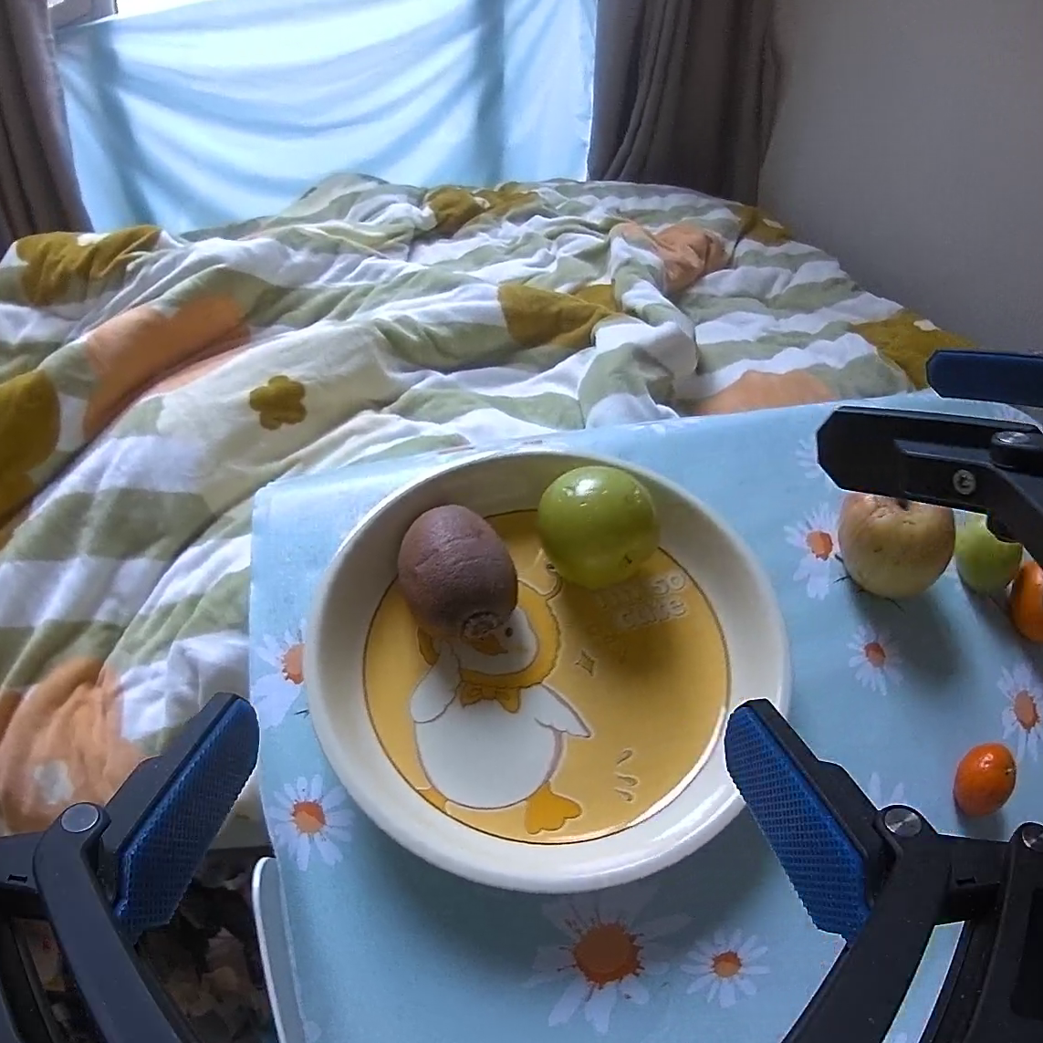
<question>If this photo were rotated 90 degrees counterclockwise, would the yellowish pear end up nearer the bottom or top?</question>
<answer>Top</answer>
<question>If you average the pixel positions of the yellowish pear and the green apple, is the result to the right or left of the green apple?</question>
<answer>Right</answer>
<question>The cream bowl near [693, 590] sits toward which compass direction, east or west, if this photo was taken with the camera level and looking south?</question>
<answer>West</answer>
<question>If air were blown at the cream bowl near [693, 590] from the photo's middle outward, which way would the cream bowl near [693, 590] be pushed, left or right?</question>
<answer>Right</answer>
